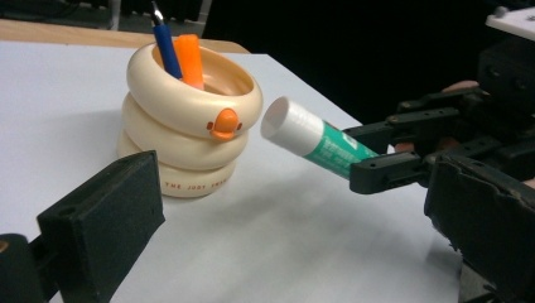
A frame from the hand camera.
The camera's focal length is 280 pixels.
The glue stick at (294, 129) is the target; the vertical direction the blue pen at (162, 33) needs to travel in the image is down.
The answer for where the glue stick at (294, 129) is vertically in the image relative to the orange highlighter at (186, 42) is down.
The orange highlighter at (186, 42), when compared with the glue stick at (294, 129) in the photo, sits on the left.
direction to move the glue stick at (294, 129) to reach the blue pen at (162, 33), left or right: left
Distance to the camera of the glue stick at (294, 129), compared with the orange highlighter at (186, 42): closer.
